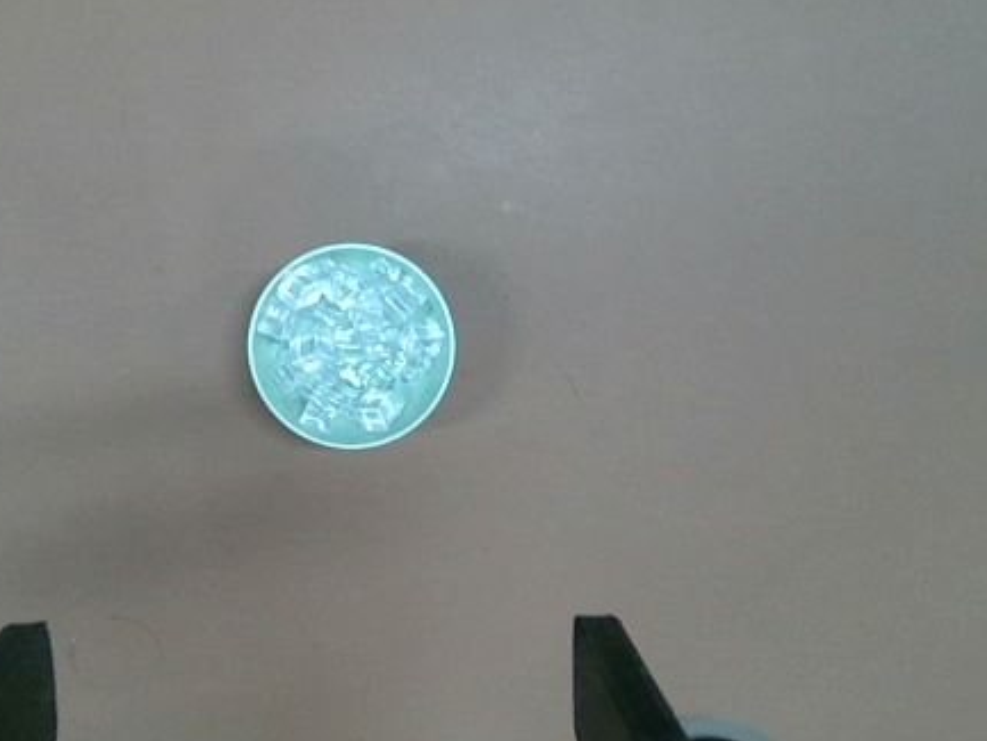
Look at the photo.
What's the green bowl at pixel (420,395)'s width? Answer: About 136 mm across.
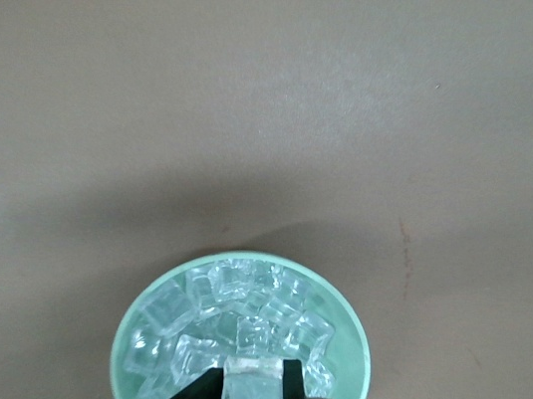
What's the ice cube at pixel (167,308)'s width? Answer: About 23 mm across.
